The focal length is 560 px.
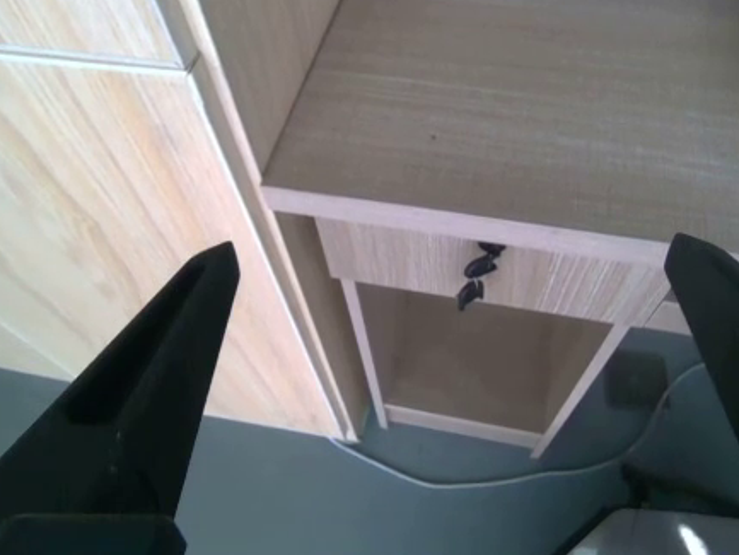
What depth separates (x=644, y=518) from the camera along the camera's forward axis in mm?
946

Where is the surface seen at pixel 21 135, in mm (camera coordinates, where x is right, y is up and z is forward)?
(-249, 102, 413)

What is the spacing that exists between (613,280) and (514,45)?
0.736 ft

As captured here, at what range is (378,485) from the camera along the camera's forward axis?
102.2 cm

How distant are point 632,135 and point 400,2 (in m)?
0.25

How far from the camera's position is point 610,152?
420mm

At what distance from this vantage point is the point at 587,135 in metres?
0.43

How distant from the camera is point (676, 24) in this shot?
1.636 ft

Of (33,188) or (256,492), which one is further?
(256,492)

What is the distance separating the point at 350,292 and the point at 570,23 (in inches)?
13.37

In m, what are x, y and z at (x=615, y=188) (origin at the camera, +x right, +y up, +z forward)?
(0.180, 0.065, 0.401)

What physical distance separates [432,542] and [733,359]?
97.1 cm

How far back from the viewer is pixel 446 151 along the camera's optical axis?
428 mm

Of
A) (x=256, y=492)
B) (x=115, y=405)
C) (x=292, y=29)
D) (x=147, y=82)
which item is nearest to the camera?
(x=115, y=405)

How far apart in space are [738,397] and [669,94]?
428 mm

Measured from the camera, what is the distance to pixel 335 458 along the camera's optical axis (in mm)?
1054

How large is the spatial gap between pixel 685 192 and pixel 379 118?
0.24m

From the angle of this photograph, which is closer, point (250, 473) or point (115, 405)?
point (115, 405)

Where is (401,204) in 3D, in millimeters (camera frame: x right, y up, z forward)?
(24, 52, 404)

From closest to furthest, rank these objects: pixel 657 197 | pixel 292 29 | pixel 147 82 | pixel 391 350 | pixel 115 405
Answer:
pixel 115 405 → pixel 147 82 → pixel 657 197 → pixel 292 29 → pixel 391 350

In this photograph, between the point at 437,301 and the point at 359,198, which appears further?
the point at 437,301

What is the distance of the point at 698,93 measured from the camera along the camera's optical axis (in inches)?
17.67

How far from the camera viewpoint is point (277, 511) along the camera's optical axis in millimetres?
1019
